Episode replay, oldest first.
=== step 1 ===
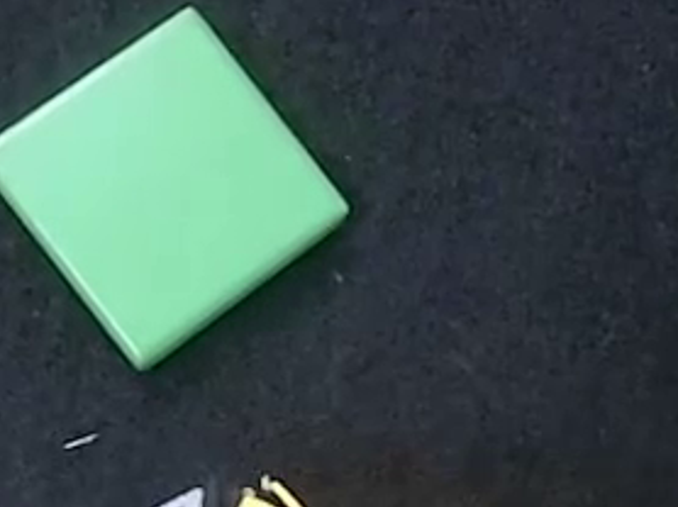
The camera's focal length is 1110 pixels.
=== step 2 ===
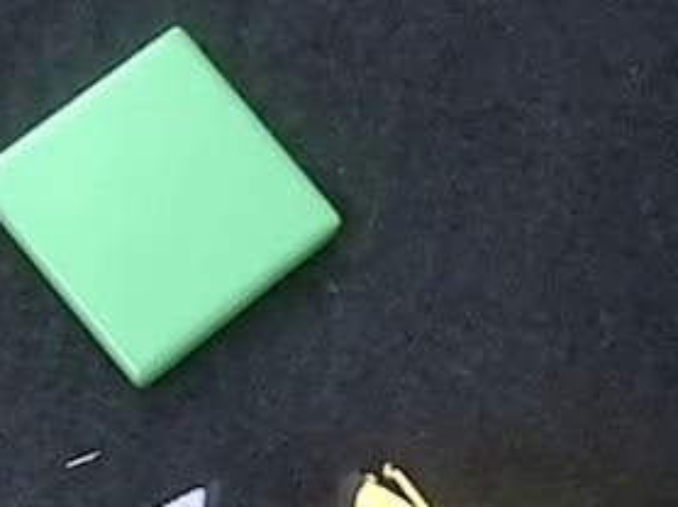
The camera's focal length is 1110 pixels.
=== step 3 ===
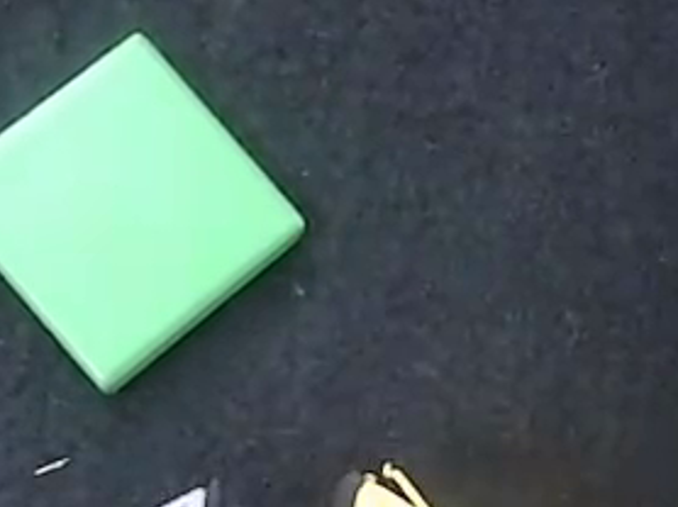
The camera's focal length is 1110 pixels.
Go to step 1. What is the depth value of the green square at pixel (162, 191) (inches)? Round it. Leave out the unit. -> 6
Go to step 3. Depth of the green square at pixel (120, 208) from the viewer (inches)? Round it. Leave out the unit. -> 6
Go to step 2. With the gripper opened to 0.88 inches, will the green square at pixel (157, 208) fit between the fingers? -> no
